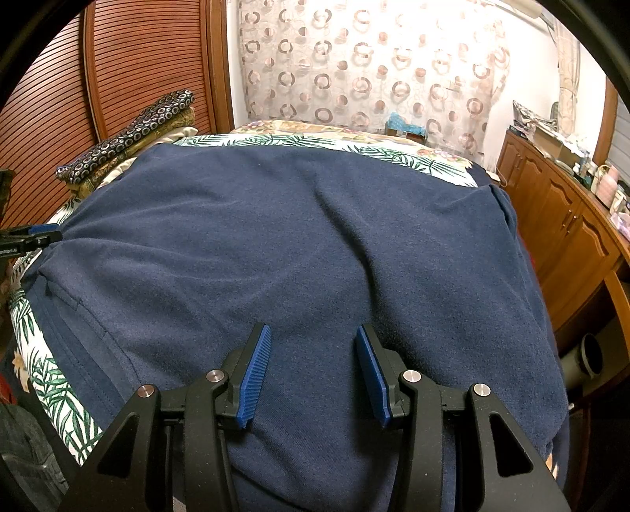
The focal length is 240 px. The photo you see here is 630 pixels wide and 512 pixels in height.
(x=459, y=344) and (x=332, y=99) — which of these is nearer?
(x=459, y=344)

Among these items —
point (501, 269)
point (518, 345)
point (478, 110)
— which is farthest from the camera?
point (478, 110)

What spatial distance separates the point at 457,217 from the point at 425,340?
0.404 ft

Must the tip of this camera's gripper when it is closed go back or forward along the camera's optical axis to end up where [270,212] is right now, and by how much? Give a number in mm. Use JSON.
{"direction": "forward", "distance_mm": 59}

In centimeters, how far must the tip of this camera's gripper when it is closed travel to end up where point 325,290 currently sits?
2.6

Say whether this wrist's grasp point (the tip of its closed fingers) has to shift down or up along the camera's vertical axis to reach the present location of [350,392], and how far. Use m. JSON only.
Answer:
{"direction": "down", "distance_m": 0.021}

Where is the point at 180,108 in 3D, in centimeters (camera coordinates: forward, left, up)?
(35.9, 26.9, 32.5)

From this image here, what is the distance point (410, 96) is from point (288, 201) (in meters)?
1.95

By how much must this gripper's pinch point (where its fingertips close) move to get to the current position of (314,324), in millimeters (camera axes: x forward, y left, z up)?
(-4, 1, 8)

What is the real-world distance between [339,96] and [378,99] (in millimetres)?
316

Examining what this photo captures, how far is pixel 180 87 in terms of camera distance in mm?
802

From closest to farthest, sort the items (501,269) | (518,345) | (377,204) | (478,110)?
(518,345) < (501,269) < (377,204) < (478,110)

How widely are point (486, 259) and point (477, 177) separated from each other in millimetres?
1168

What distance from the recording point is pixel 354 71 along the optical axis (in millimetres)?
1430

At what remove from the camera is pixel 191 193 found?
8.34 inches

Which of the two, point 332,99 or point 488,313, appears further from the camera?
point 332,99

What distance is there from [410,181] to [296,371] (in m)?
0.20

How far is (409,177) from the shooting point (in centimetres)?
21.9

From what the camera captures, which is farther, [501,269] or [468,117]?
[468,117]

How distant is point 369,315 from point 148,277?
0.456ft

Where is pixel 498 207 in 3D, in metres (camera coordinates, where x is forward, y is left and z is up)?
(0.173, -0.169, 0.057)

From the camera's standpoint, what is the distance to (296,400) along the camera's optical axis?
100mm

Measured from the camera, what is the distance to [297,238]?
168mm

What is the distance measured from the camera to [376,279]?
5.36 inches

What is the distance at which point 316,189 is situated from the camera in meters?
0.20

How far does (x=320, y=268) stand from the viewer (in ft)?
0.49

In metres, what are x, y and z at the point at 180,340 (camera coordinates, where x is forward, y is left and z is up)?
(0.113, 0.071, -0.037)
